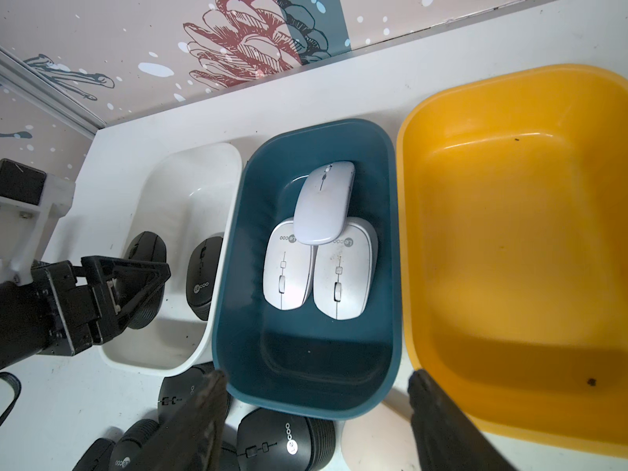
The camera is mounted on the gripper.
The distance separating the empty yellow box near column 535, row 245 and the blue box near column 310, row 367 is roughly 22.9 centimetres.
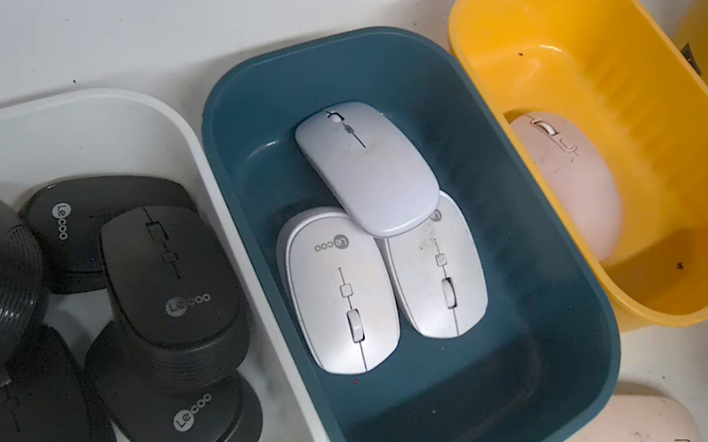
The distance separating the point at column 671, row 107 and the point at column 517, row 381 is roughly 22.7 centimetres.
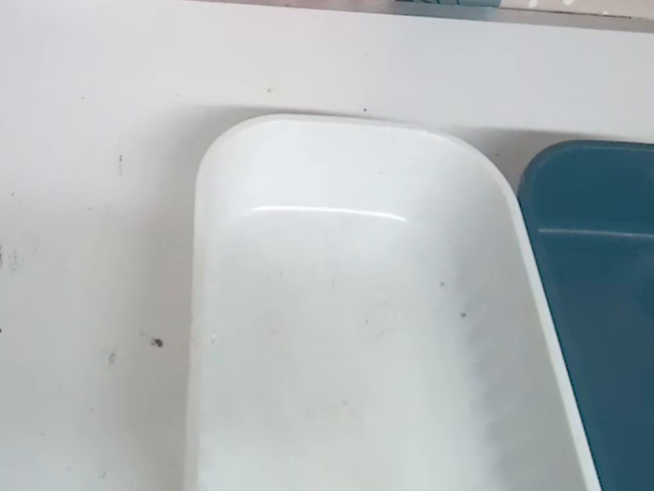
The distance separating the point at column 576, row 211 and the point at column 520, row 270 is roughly 10.0 centimetres.
